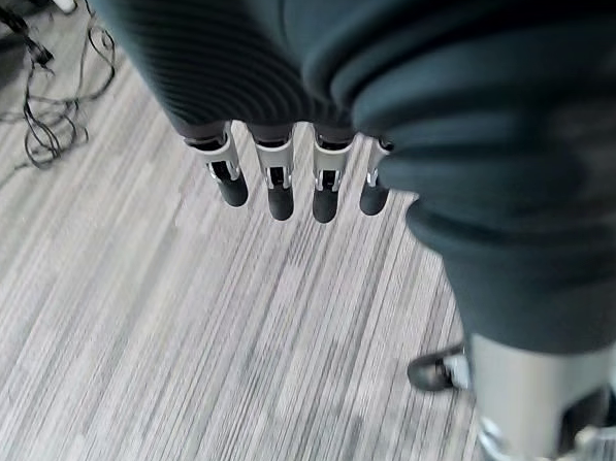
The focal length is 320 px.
Q1. How far into the scene is the spot at (122,278), counting from the camera, in inches?
A1. 25.7 inches

Q2. Say the depth of the spot at (72,314). I need it in inches.
A2. 26.0 inches

Q3. how far away is the spot at (559,195) from the camera in this shot
I need it in inches.
A3. 2.8 inches

